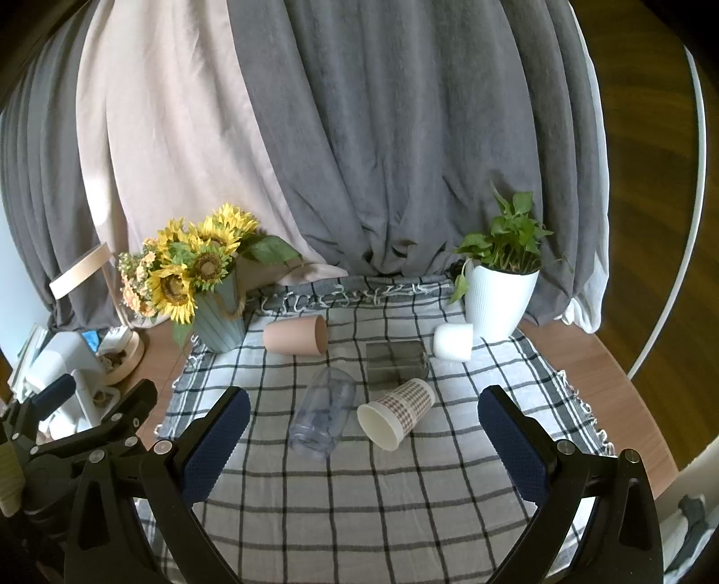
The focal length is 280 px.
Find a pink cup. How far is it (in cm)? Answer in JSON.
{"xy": [297, 335], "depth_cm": 42.4}
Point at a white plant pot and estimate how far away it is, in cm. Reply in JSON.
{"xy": [499, 301], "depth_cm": 38.4}
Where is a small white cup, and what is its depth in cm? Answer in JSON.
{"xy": [453, 342], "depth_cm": 39.7}
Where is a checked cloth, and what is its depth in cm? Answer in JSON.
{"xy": [360, 503], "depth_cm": 25.4}
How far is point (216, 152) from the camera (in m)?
0.357
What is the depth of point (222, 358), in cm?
47.0
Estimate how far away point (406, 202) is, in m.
0.430
